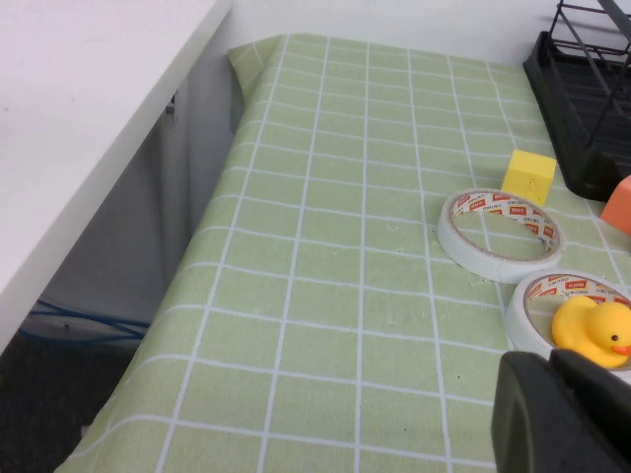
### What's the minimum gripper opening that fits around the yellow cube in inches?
1.4

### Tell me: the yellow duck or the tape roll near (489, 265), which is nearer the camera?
yellow duck

